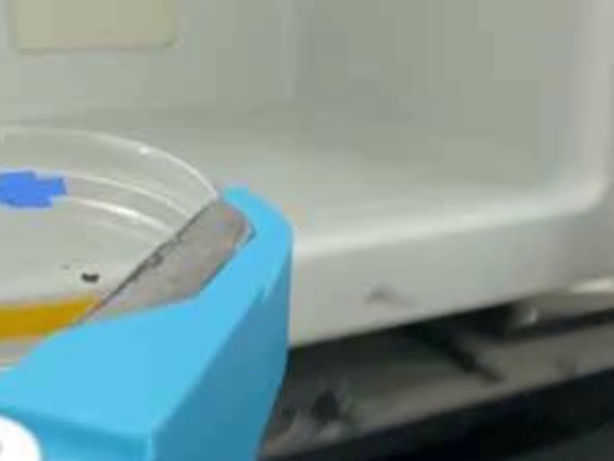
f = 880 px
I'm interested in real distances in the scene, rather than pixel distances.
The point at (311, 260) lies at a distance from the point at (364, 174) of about 0.09 m.
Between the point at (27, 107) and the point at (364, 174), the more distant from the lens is the point at (27, 107).
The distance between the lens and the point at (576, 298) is 0.38 m.
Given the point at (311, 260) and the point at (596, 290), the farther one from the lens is the point at (596, 290).
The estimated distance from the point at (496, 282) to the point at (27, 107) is 0.30 m.
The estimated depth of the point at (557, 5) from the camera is 0.36 m.
